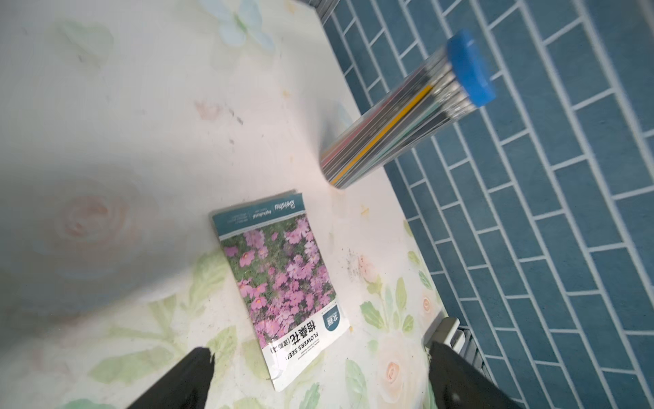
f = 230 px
<question>the depth at the hollyhock bag at pixel (264, 230)? (Unit: mm) Leave out the unit.</question>
<answer>249</answer>
<question>Any idea how wide the hollyhock bag at pixel (264, 230) is? (Unit: mm) Leave out the unit.</question>
<answer>102</answer>
